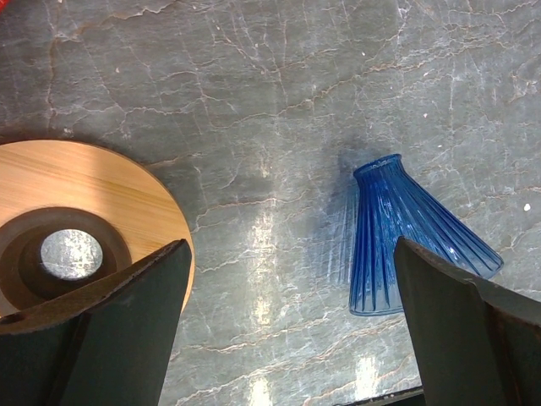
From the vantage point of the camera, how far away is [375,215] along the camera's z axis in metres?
0.210

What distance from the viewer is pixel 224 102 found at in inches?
8.12

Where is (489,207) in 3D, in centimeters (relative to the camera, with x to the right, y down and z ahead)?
(17.6, 0.4, 28.0)

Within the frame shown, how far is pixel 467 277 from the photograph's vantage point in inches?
3.81

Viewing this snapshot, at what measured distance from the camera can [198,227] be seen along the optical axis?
0.706 ft

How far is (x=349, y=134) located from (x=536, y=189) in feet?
0.617

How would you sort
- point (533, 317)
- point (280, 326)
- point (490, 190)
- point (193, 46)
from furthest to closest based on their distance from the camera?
point (490, 190) > point (280, 326) > point (193, 46) > point (533, 317)

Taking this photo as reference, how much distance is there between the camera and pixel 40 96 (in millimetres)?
182

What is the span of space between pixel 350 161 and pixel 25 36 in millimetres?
182

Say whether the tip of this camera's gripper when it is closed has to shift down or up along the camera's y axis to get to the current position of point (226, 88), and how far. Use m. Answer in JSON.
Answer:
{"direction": "up", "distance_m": 0.083}

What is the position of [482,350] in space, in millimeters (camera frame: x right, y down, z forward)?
(47, 33, 77)

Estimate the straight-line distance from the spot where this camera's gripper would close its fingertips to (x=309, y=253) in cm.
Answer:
9.3

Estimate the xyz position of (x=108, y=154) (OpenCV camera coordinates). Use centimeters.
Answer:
(-7.3, -2.2, 17.2)

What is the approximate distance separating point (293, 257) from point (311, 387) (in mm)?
102

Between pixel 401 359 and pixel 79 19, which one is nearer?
pixel 79 19

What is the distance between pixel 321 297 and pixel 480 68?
0.658 ft

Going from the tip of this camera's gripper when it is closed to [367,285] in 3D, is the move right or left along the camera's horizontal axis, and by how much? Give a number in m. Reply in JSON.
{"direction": "right", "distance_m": 0.046}

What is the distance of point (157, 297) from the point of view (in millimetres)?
115

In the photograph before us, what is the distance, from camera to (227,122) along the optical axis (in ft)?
0.685

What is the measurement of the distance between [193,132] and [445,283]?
6.03 inches

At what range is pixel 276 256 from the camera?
0.765ft

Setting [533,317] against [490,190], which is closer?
[533,317]

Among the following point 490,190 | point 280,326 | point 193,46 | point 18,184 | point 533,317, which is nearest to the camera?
point 533,317

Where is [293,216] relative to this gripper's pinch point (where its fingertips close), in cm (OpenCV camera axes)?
(0.6, -1.0, 8.3)

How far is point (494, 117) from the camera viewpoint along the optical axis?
0.265 meters

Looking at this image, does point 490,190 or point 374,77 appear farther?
point 490,190

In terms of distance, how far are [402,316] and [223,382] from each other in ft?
0.457
